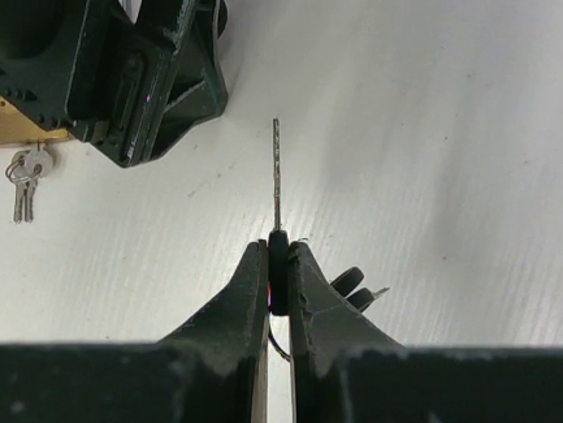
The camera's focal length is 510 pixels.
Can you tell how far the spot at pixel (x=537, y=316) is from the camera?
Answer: The camera is 210 mm from the spot at pixel (x=537, y=316).
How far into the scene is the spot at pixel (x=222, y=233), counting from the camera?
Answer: It's 260 mm away.
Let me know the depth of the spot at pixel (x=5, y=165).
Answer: Approximately 312 mm.
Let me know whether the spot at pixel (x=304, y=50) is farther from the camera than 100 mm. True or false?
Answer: True.
